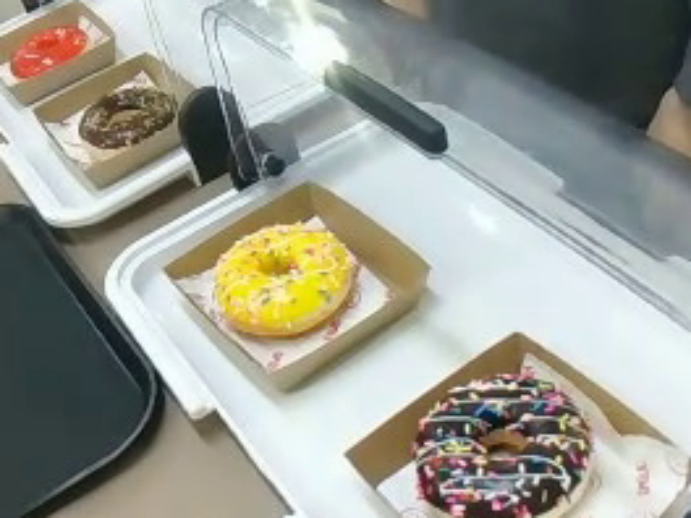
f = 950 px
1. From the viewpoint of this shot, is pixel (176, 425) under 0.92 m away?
yes
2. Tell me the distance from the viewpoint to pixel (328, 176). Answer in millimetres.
718 mm
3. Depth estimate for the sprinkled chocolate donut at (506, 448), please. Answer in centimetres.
46.3 cm
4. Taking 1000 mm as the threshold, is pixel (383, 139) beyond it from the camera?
no
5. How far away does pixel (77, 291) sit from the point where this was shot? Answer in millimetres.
679 mm
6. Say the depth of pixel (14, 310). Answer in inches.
26.9 in
